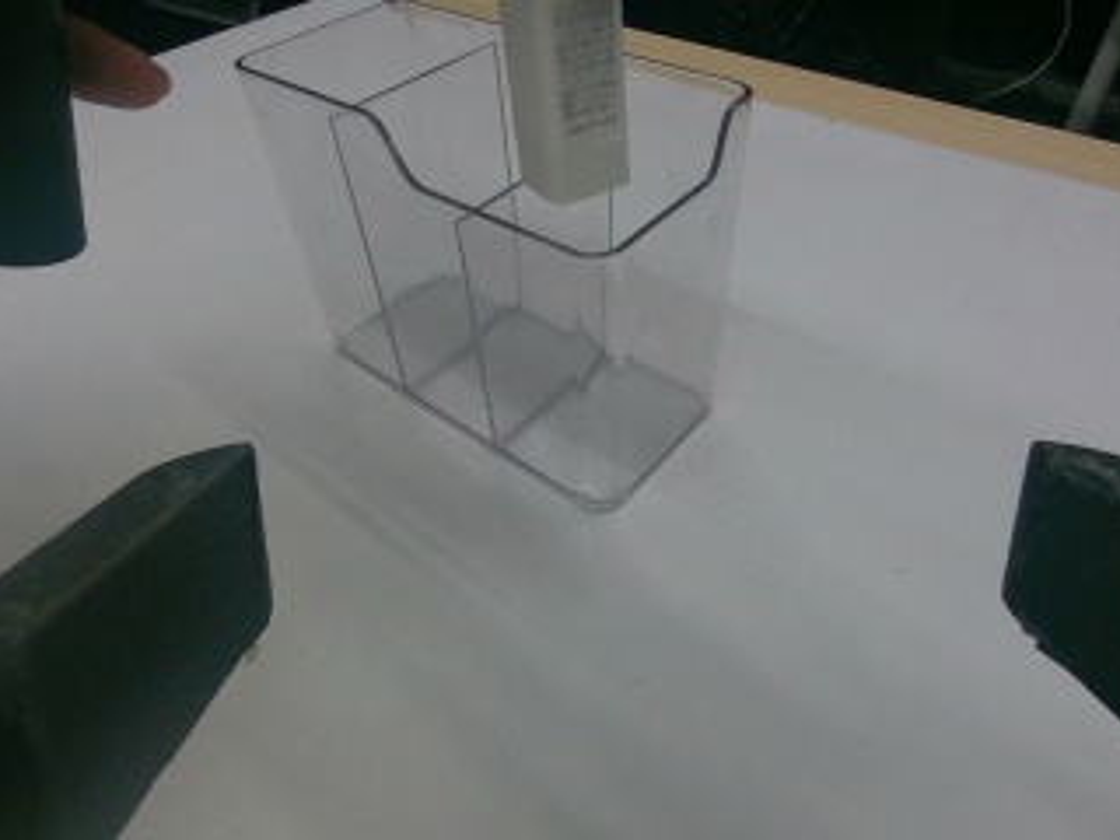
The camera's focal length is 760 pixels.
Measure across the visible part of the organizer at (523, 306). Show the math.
Actual size ≈ 13.0 cm
Edge pixels: (284, 202), (723, 308)
Size in pixels = √((723 - 284)² + (308 - 202)²) = 452 px
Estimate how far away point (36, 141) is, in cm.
14.2
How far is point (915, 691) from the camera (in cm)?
17.4
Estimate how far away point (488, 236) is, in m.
0.167
